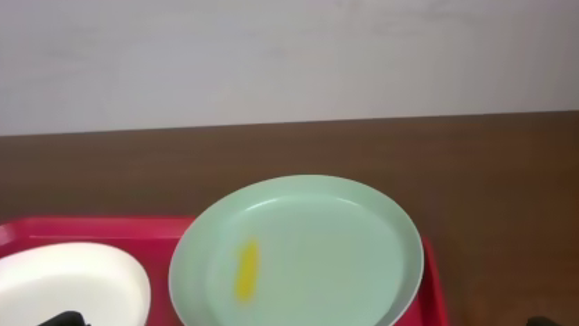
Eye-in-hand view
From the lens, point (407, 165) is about 19.3 in away.
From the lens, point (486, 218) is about 15.5 in away.
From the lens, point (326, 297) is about 12.7 in away.
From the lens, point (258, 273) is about 13.8 in away.
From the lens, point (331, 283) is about 13.2 in away.
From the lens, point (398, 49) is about 22.7 in away.
